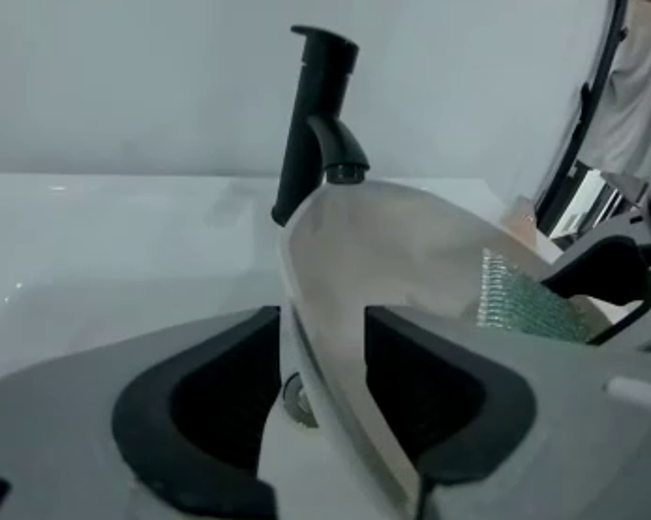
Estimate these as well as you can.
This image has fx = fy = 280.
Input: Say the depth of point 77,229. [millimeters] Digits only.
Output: 219
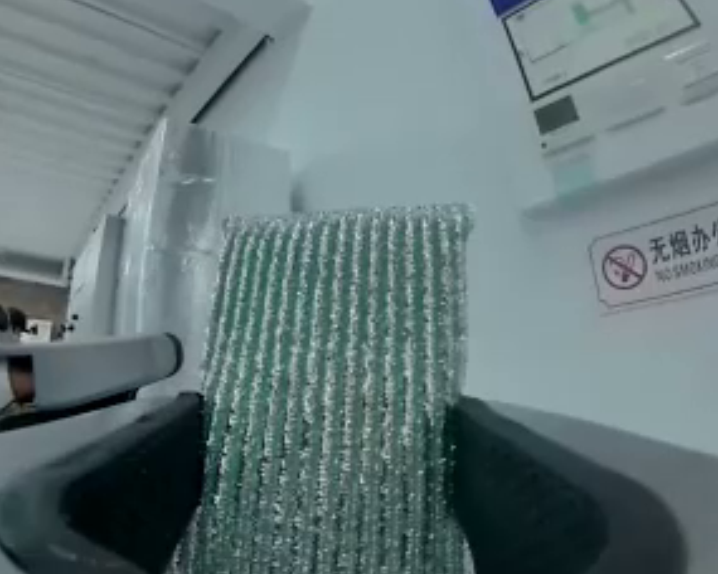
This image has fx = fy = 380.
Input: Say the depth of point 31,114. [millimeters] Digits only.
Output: 1745
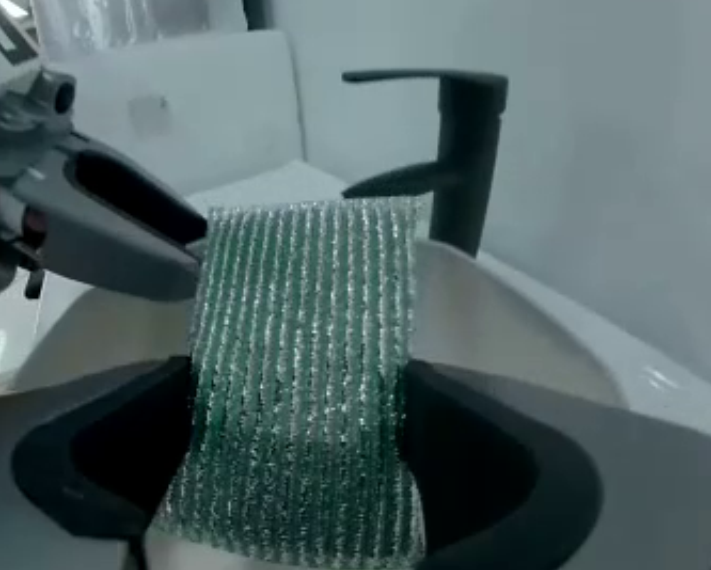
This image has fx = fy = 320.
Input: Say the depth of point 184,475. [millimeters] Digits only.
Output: 84
